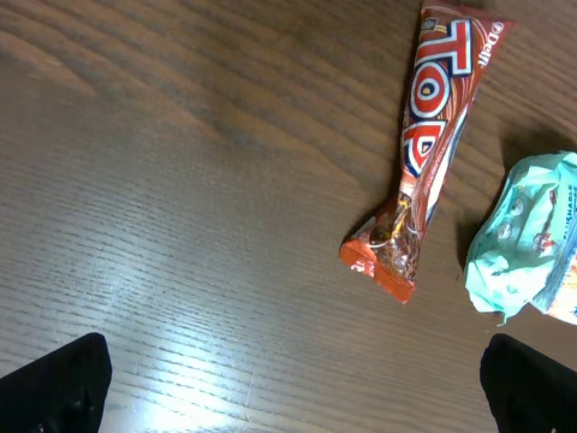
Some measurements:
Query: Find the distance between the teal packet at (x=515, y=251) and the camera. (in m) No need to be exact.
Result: ~0.24m
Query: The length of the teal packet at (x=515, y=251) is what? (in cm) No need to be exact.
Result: ~11cm
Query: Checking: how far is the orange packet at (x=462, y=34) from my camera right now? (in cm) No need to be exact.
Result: ~21cm
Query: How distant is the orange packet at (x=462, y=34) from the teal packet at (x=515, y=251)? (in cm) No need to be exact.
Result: ~13cm
